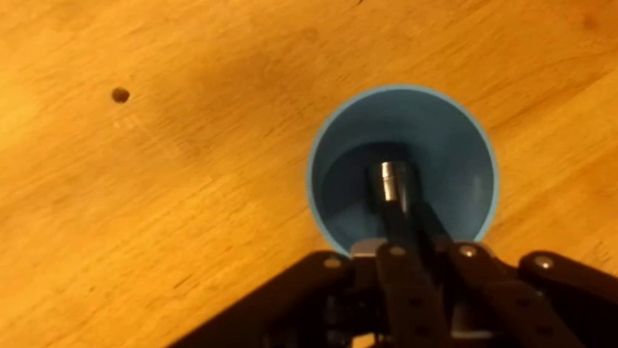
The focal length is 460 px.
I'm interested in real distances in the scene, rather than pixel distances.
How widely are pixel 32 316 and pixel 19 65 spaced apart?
5.58 inches

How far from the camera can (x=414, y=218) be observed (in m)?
0.156

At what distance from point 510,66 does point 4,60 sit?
11.68 inches

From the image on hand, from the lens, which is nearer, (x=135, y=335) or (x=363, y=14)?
(x=135, y=335)

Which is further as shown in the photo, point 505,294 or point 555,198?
point 555,198

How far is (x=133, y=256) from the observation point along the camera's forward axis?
261 mm

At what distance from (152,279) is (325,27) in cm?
17.7

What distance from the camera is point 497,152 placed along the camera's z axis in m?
0.268

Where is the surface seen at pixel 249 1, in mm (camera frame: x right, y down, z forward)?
(-35, -103, 278)

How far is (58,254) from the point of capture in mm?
261

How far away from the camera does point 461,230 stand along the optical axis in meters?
0.188

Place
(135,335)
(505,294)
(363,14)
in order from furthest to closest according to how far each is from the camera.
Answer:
1. (363,14)
2. (135,335)
3. (505,294)

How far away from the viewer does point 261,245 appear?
0.262 m

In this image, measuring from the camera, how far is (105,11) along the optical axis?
277 mm

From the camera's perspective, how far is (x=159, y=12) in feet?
0.908

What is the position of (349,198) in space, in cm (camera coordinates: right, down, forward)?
(2.3, 1.4, 25.2)

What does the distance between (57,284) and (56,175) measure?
0.061 metres
